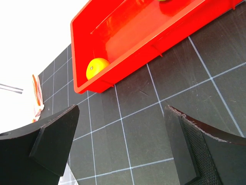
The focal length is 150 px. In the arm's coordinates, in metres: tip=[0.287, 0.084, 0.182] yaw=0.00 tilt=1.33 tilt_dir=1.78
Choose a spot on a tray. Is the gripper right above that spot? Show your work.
Tray: at (134, 38)
Where the gripper would land: (182, 129)
Error right in the image ≈ -0.088 m
Error up in the image ≈ 0.243 m
Image right, in the arm's axes = (cos(yaw), sin(yaw)) = (cos(0.00), sin(0.00)) = (1.000, 0.000)
Image up, in the arm's axes = (-sin(yaw), cos(yaw)) = (0.000, 1.000)
Move = error right × image right + error up × image up = -0.088 × (1.000, 0.000) + 0.243 × (0.000, 1.000) = (-0.088, 0.243) m
New position = tip + move = (0.287, 0.084) + (-0.088, 0.243) = (0.199, 0.327) m
Distance to move = √((-0.088)² + 0.243²) = 0.258 m
Lined up (within 0.02 m)? 0.258 ≥ 0.02, so no
